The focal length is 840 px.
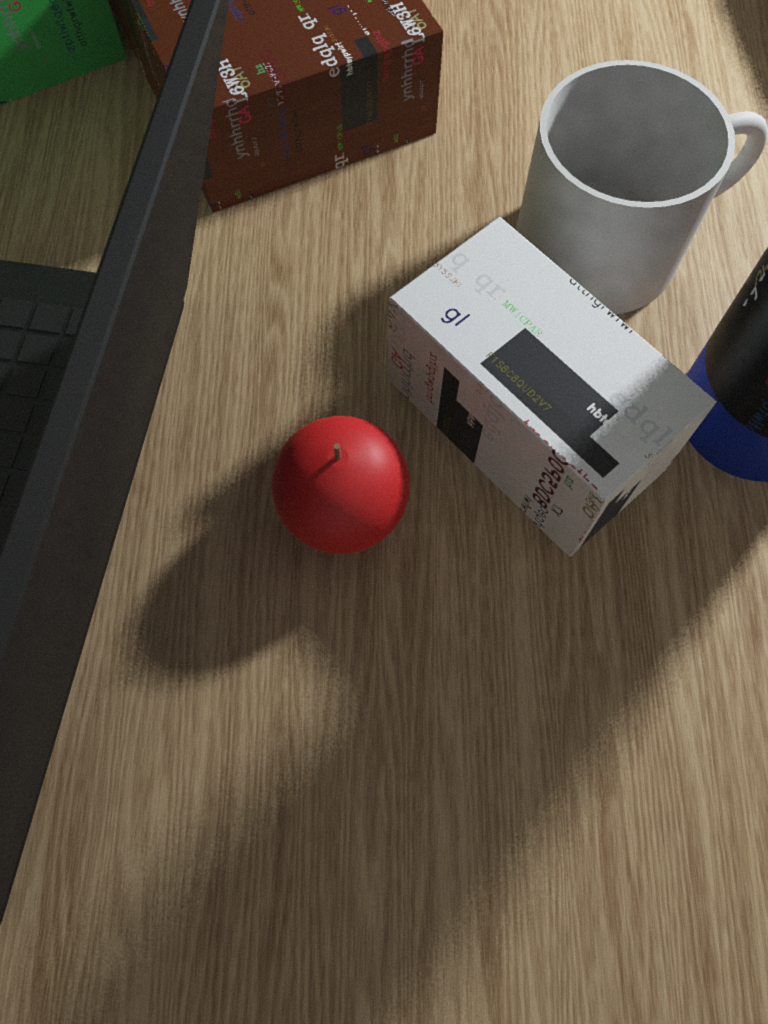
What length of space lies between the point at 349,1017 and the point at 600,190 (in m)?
0.425

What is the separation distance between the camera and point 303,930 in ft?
1.103

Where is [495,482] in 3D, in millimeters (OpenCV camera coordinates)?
(54, -14, 407)

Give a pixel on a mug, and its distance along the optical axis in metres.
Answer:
(630, 157), 0.454 metres

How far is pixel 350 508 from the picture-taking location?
13.78 inches

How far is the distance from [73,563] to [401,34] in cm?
32.4

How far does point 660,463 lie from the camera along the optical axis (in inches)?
14.66

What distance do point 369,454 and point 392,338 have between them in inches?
2.72

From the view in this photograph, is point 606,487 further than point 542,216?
No

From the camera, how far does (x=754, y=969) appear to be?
0.332 m

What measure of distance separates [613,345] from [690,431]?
50 millimetres

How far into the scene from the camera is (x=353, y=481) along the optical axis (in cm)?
34.9

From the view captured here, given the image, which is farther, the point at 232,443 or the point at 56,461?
the point at 232,443

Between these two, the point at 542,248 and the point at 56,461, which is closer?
the point at 56,461

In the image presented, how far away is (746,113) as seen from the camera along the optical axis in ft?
1.332

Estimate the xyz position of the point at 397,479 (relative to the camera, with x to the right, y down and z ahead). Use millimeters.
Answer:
(6, -14, 360)

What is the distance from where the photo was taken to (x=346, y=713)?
368 millimetres

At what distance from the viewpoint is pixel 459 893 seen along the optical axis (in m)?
0.341
